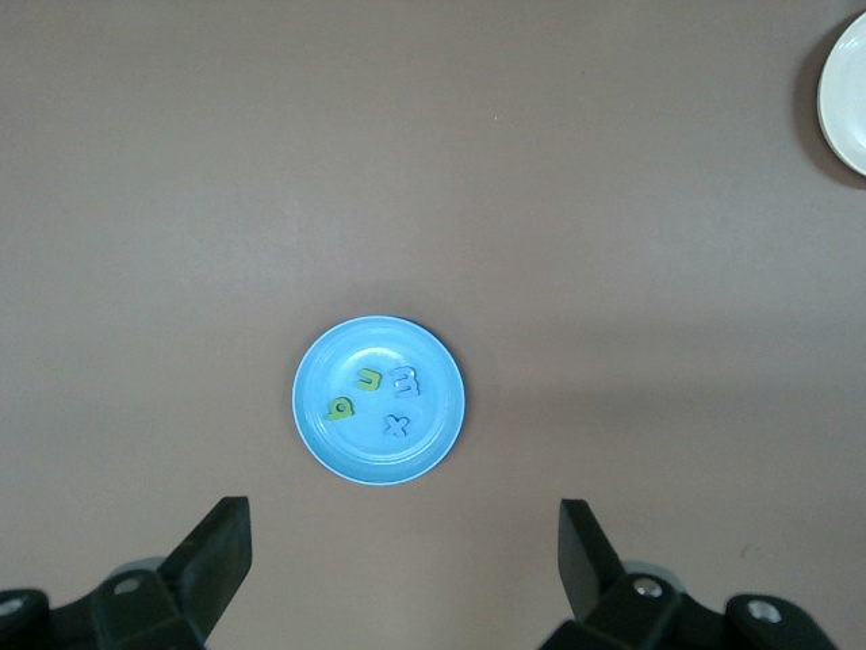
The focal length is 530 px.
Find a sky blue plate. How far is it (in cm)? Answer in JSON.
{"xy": [366, 455], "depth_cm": 63.0}
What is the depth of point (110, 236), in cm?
62.0
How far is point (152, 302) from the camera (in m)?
0.626
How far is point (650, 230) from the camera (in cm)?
60.7
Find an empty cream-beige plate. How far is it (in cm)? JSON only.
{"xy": [845, 83], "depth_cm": 57.0}
